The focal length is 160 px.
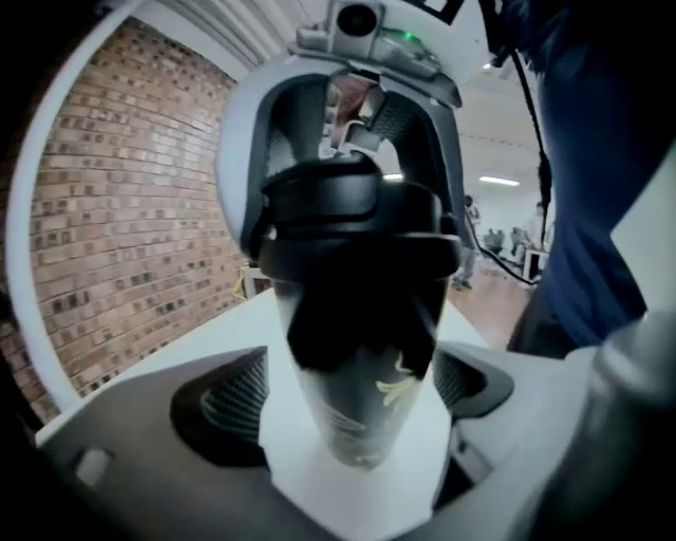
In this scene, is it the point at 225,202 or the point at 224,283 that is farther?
the point at 224,283

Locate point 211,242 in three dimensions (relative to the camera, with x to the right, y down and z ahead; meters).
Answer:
(-0.841, -0.162, 0.843)

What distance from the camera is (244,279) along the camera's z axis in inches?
42.91

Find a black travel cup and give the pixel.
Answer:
(358, 417)

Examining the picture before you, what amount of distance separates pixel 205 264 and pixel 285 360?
3.173 feet

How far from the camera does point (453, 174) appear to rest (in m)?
0.085

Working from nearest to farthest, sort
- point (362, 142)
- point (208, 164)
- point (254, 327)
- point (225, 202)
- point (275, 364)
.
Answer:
point (225, 202) → point (362, 142) → point (275, 364) → point (254, 327) → point (208, 164)

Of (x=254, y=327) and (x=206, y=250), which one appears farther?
(x=206, y=250)

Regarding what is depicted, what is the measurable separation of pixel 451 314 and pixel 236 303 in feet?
4.185

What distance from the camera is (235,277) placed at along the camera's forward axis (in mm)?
1033

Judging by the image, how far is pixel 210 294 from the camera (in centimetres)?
83.5

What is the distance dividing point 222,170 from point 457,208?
136 millimetres

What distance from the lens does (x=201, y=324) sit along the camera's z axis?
0.747 metres

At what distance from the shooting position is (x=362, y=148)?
12.5 cm

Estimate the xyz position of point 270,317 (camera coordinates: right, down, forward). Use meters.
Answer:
(-0.179, 0.124, 0.365)

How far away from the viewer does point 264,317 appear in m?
0.362

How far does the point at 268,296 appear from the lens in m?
0.500

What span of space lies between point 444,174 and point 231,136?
0.411ft
